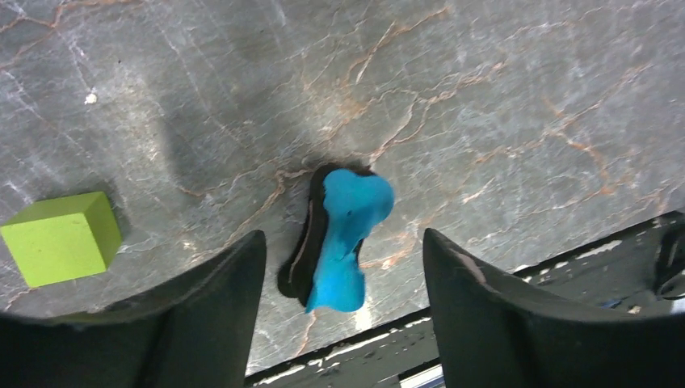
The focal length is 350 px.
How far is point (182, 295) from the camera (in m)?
0.08
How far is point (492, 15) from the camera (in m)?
0.18
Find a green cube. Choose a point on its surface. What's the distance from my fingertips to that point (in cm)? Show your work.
Where the fingertips would meet: pixel (343, 238), depth ≈ 14.9 cm
Green cube: pixel (60, 237), depth ≈ 12.2 cm
Forward = object depth - fingertip depth = 12.2 - 14.9 = -2.7 cm
Right of the fingertips ≈ -9.9 cm
Down from the fingertips ≈ -0.4 cm
Distance = sqrt(forward^2 + right^2 + down^2) = sqrt((-2.7)^2 + (-9.9)^2 + (-0.4)^2) = 10.3 cm
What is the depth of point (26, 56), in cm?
12.2
